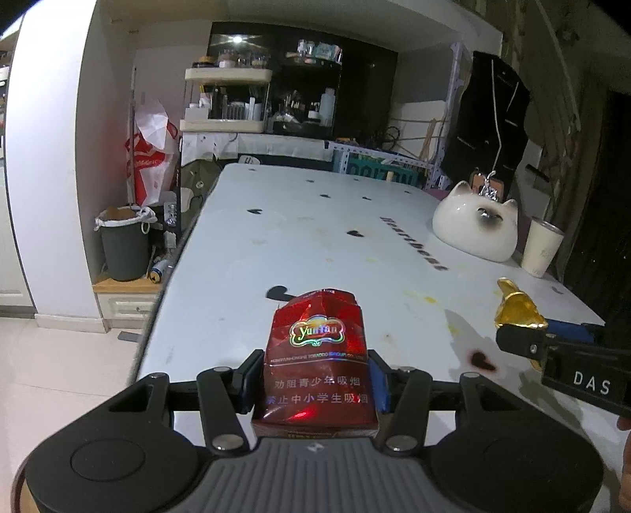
- Work out how far point (176, 155) is from the camera's viewpoint. In cm, please. Roughly is fine.
- 97 centimetres.
- Please report the distance between the lens and point (308, 192). In cm, please. Roughly is fine.
- 64 centimetres.
- how far away is point (531, 146) from the camera in this shot
In cm, please. Roughly is fine.
- 106 centimetres.
- What distance separates point (508, 152) from the camera (cm)? Roughly is fine.
- 101 centimetres.
- Please determine how far apart point (492, 231) and point (308, 192) are. In cm, please. Roughly is fine.
- 40 centimetres.
- Compared with point (492, 231), is point (443, 80) closer to the camera? True or false?
- False.
